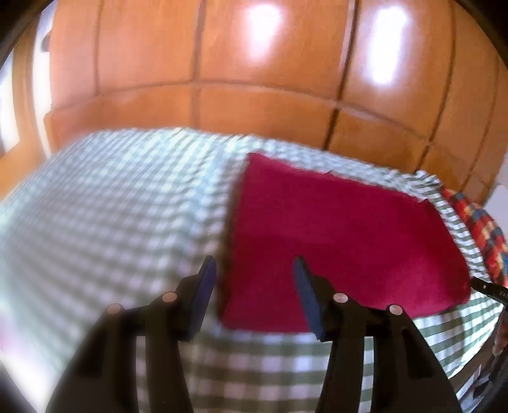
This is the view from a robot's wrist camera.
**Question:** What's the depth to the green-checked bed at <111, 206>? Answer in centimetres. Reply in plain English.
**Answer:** The z-distance from the camera to the green-checked bed at <111, 206> is 26.1 cm.

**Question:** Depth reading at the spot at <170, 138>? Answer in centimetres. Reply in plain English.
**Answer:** The depth of the spot at <170, 138> is 44.2 cm.

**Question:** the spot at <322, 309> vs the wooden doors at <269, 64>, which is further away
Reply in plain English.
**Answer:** Of the two, the spot at <322, 309> and the wooden doors at <269, 64>, the farther is the wooden doors at <269, 64>.

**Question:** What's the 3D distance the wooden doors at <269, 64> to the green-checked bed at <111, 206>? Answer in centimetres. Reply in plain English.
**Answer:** The Euclidean distance from the wooden doors at <269, 64> to the green-checked bed at <111, 206> measures 48.5 cm.

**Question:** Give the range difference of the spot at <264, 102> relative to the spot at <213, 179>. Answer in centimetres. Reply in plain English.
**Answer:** Relative to the spot at <213, 179>, the spot at <264, 102> is further back by 14.1 cm.

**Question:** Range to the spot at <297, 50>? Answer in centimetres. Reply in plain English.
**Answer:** In camera coordinates, the spot at <297, 50> has a depth of 36.5 cm.

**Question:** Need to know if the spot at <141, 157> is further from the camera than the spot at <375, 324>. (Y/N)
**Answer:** Y

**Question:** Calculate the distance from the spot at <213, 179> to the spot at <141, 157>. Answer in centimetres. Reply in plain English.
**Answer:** The straight-line distance between the spot at <213, 179> and the spot at <141, 157> is 19.7 cm.

